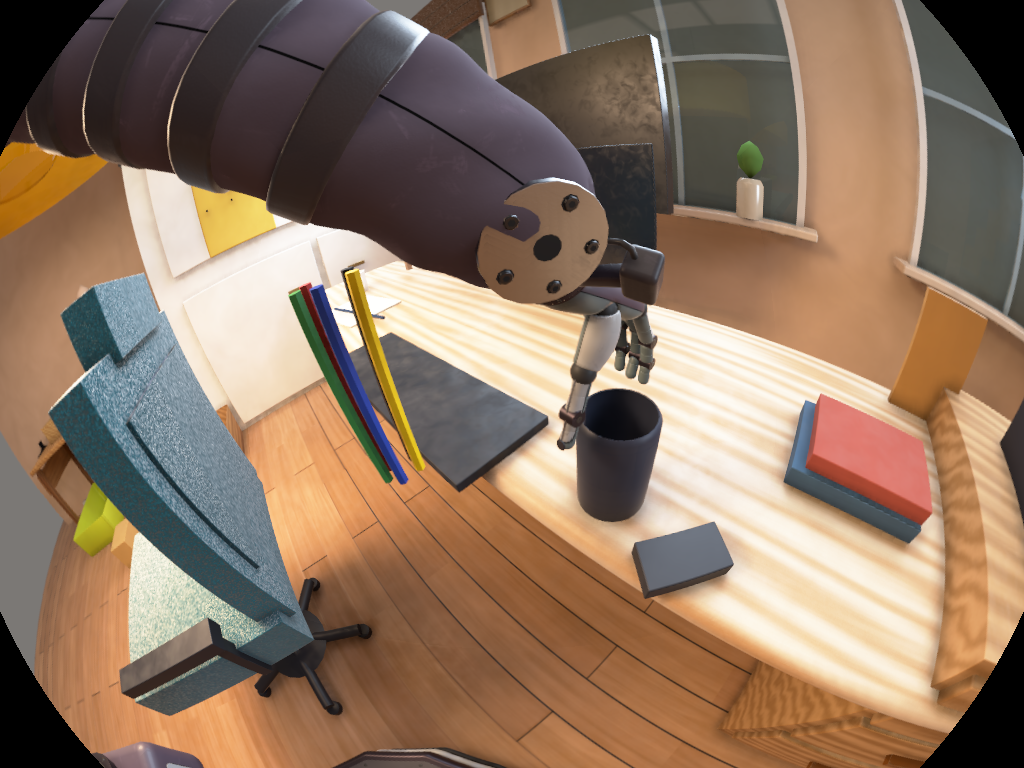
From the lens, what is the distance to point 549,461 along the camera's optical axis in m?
0.462

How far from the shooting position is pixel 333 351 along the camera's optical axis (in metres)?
0.201

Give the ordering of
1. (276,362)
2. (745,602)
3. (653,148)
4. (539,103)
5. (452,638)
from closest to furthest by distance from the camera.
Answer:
(745,602)
(653,148)
(539,103)
(452,638)
(276,362)

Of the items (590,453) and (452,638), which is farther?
(452,638)

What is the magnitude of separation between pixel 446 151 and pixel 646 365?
1.066ft

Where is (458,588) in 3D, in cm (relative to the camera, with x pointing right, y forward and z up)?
(-18.4, 100.6, -70.4)

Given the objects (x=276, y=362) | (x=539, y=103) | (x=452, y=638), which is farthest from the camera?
(x=276, y=362)

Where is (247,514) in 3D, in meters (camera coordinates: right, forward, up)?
(-0.565, 0.527, -0.279)

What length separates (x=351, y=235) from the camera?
208.1 centimetres

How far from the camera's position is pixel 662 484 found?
396 millimetres

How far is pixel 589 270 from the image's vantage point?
0.114 meters

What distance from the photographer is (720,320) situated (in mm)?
1299

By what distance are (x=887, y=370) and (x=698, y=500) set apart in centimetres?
132.1

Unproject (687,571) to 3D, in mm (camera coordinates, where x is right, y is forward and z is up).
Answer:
(176, 271, -188)

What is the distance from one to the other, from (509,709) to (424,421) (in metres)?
0.879

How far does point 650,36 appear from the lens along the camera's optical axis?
40.3cm

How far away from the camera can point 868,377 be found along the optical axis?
81.7 centimetres

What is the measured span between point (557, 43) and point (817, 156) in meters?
1.281

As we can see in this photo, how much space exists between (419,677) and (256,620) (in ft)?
1.995

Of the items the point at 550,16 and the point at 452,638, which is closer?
the point at 452,638

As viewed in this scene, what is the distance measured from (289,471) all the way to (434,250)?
1991mm

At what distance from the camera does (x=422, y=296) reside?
1.178m
